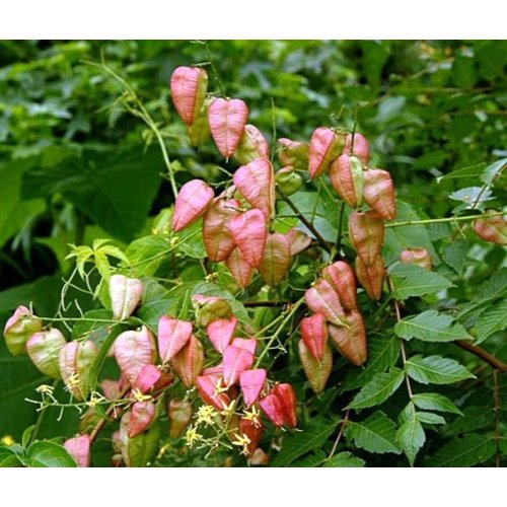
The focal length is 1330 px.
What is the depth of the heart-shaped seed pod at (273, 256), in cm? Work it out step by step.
Edges: (284, 234), (269, 285)
Actual size ≈ 4.1 cm
Size in the image = √((284 - 269)² + (285 - 234)²) = 53 px
Distance = focal length × actual size / size in the image = 1330 × 4.1 / 53 = 102.9 cm
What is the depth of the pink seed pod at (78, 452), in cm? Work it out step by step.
Edges: (79, 435), (79, 466)
Actual size ≈ 2.5 cm
Size in the image = 466 - 435 = 31 px
Distance = focal length × actual size / size in the image = 1330 × 2.5 / 31 = 107.3 cm
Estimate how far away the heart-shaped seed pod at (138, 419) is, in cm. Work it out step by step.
Edges: (151, 400), (127, 435)
Actual size ≈ 3.2 cm
Size in the image = √((151 - 127)² + (435 - 400)²) = 42 px
Distance = focal length × actual size / size in the image = 1330 × 3.2 / 42 = 101.3 cm
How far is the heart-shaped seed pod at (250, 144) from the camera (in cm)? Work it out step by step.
Edges: (248, 123), (248, 162)
Actual size ≈ 3.1 cm
Size in the image = 162 - 123 = 39 px
Distance = focal length × actual size / size in the image = 1330 × 3.1 / 39 = 105.7 cm
